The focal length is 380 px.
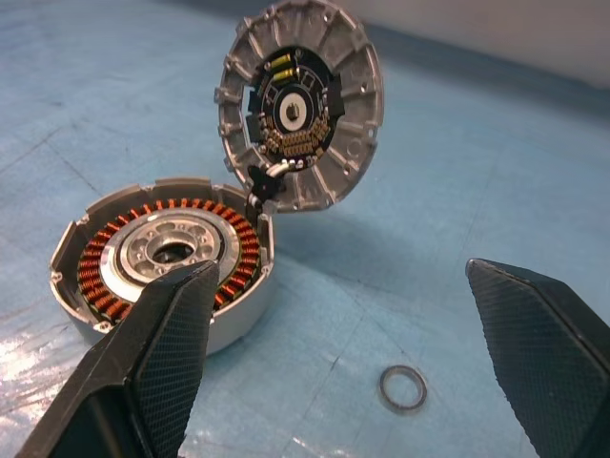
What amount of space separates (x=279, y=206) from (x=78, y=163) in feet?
0.64

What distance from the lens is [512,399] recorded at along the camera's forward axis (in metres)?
0.08

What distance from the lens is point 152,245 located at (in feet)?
0.59

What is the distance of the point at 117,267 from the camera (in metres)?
0.17

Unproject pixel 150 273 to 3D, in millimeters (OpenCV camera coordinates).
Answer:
(-69, 19, 170)

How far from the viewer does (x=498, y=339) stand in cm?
8.9

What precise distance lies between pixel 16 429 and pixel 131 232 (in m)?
0.09

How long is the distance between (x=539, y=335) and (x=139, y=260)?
15.7cm

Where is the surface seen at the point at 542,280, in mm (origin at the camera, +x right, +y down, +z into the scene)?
(51, 10, 79)

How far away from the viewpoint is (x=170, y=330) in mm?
71

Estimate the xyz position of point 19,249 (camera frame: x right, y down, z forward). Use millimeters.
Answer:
(-171, 11, 223)

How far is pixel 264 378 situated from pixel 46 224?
17.6 cm

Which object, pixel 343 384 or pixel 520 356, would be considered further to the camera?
pixel 343 384

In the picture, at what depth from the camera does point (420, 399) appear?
0.17 meters

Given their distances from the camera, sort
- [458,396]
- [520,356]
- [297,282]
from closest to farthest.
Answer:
[520,356] < [458,396] < [297,282]

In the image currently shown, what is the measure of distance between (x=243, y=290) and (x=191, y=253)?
0.04 meters

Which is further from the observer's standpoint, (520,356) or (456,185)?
(456,185)

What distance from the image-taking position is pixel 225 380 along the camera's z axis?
17.6 centimetres

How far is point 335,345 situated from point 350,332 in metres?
0.01

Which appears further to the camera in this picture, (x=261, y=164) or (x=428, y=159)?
(x=428, y=159)

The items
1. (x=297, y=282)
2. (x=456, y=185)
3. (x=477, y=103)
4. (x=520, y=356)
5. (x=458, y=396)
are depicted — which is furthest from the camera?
(x=477, y=103)

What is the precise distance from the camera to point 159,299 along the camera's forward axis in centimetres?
7.6

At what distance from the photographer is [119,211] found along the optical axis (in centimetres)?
19.6
